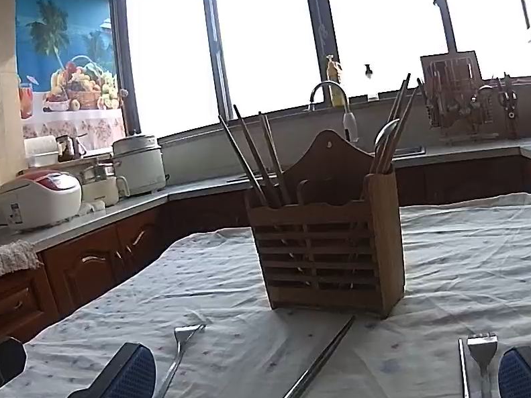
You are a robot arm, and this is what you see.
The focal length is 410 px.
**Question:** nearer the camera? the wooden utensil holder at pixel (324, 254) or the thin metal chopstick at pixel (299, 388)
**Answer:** thin metal chopstick

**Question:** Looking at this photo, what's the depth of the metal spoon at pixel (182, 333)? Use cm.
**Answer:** 39.7

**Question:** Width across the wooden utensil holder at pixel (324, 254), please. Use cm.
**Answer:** 15.8

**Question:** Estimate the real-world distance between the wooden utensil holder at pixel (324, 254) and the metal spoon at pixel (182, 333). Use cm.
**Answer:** 16.7

